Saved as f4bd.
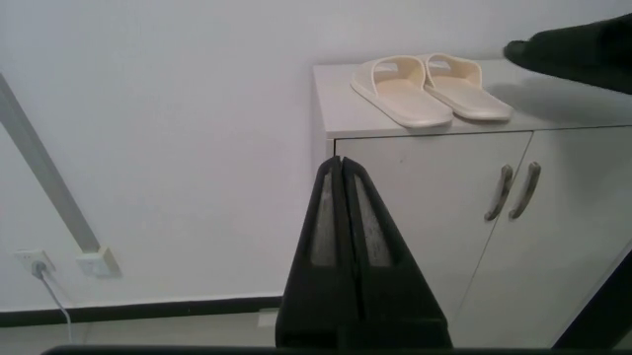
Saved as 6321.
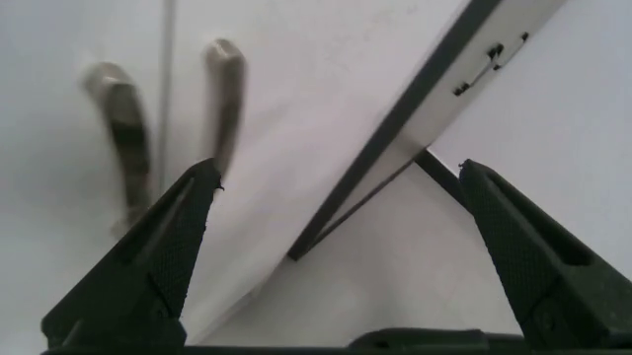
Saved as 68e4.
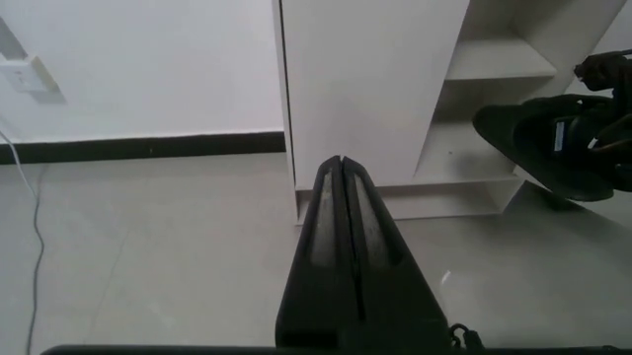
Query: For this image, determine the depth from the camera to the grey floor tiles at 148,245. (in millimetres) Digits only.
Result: 615
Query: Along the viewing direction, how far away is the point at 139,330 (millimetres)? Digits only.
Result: 520
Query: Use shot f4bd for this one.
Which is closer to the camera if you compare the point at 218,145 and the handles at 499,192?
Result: handles at 499,192
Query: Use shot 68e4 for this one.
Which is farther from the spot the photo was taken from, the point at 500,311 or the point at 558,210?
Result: point at 558,210
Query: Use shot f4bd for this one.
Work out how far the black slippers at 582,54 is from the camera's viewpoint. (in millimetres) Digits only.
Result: 256
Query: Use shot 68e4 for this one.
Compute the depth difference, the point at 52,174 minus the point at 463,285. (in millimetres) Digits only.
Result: 140
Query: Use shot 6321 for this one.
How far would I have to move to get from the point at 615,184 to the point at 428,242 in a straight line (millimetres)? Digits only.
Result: 532
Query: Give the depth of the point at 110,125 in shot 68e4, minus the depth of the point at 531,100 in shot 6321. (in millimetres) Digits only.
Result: -240
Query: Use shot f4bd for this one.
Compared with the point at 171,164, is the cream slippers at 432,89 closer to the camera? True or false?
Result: True.
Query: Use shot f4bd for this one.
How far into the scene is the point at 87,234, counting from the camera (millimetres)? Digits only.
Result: 649
